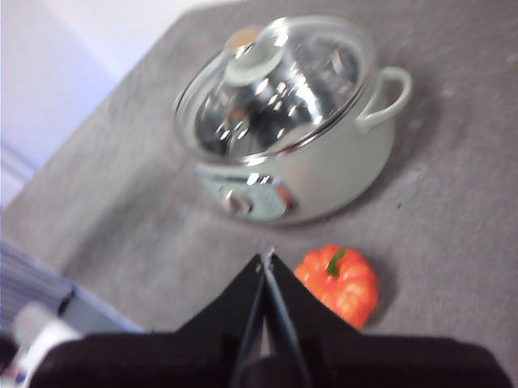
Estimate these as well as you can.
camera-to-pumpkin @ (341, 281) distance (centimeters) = 33.3
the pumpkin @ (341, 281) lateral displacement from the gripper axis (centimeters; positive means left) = -7.0
